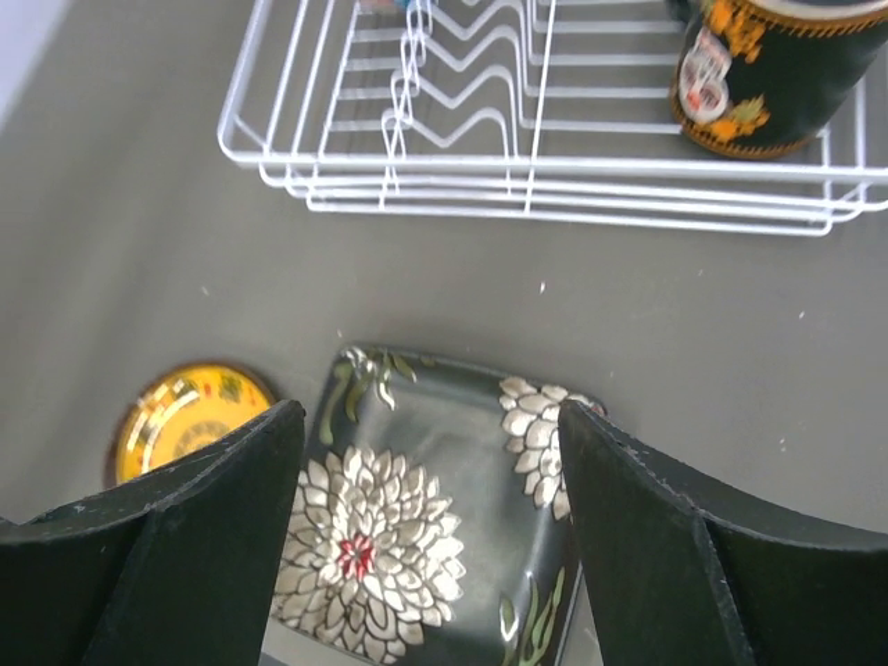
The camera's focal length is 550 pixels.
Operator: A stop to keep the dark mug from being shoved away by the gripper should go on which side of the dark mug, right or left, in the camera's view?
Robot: right
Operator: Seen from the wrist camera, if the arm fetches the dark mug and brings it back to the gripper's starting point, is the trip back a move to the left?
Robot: yes
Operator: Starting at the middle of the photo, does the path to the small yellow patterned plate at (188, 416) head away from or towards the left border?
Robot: towards
